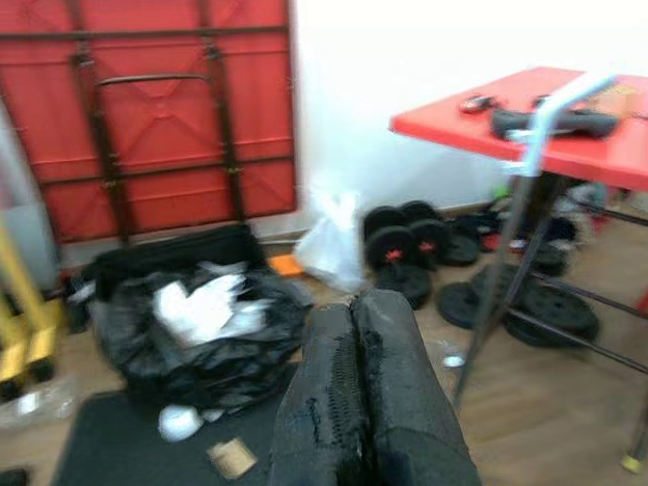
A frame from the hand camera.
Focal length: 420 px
The distance between the lens and pixel <56, 271> is 129.9 cm.
Measured from the camera, pixel <82, 463> is 100.3 cm away.
Pixel <195, 433> has a depth from the camera of 105.8 cm.
By my estimate, pixel <76, 88> is 117.7 cm from the camera.
